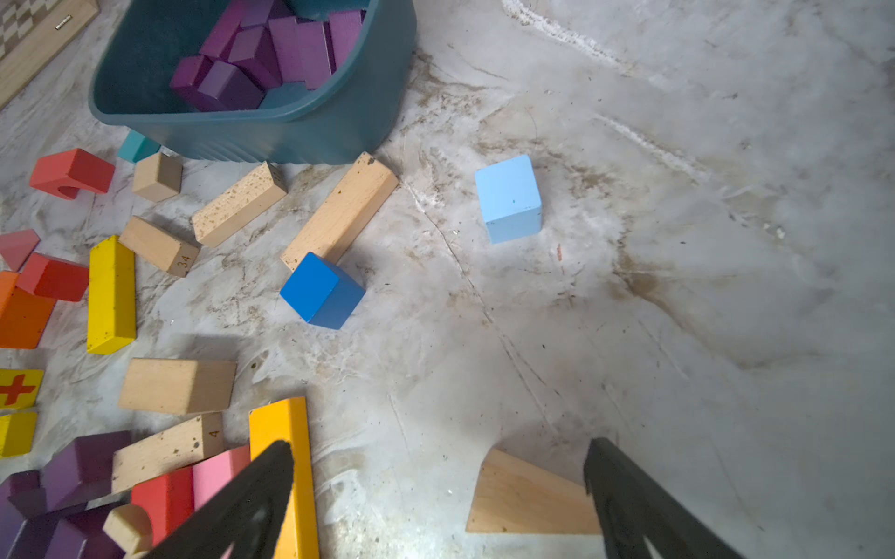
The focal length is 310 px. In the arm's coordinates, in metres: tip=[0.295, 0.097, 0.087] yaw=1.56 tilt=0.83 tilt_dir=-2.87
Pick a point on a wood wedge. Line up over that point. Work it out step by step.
Wood wedge: at (522, 499)
Spot straight below the gripper: (483, 430)
Offset right in the picture ≈ 0.020 m
Offset up in the picture ≈ -0.020 m
Picture right, in the arm's axes = (cos(yaw), sin(yaw)) = (cos(1.56), sin(1.56)) = (0.011, 1.000)
Picture up, in the arm's axes = (-sin(yaw), cos(yaw)) = (-1.000, 0.011)
Move = offset right * picture right + offset up * picture up = 0.020 * (0.011, 1.000) + (-0.020) * (-1.000, 0.011) = (0.020, 0.020) m
Goal = tip + move = (0.295, 0.097) + (0.020, 0.020) = (0.315, 0.117) m
Distance to move = sqrt(0.020^2 + 0.020^2) = 0.028 m
Lined up already (within 0.02 m)? 0.028 >= 0.02, so no
